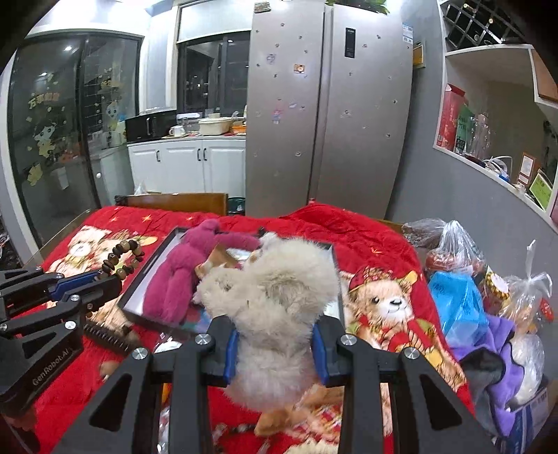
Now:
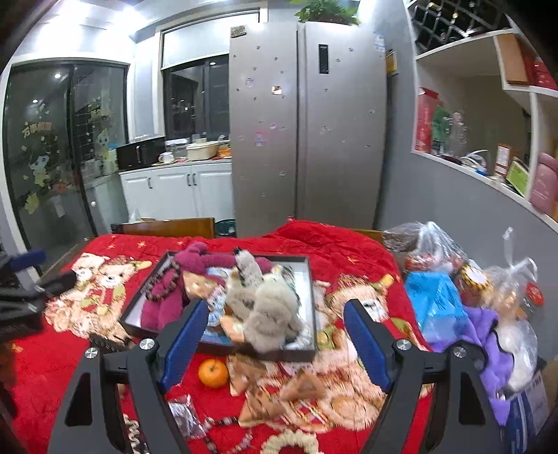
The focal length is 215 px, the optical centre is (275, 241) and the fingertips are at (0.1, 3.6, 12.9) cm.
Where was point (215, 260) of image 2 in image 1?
[232, 240]
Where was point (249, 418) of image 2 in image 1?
[267, 426]
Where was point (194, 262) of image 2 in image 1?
[208, 241]
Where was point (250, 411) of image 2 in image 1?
[270, 419]
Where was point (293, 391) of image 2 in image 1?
[316, 396]
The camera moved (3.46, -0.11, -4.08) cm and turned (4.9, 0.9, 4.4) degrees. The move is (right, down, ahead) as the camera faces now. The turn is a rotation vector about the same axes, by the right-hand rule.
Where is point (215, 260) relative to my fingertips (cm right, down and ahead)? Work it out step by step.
In image 1: (232, 240)
Lens distortion: too large to triangulate
Estimated depth ≈ 36.3 cm
Right of the camera ≈ -10.3 cm
Down from the camera ≈ 3.3 cm
Offset = (right, down, depth) - fingertips = (-10.3, 3.3, 36.3) - (0.1, 3.6, 12.9) = (-10.4, -0.3, 23.4) cm
Between the fingers? no
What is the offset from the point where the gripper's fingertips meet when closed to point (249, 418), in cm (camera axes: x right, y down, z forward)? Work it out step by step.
In image 1: (267, 426)
Lens distortion: too large to triangulate
Estimated depth ≈ 17.7 cm
Right of the camera ≈ -2.9 cm
Down from the camera ≈ 19.6 cm
Offset = (right, down, depth) - fingertips = (-2.9, 19.6, 17.7) - (0.1, 3.6, 12.9) = (-3.0, 16.0, 4.8) cm
Between the fingers? no
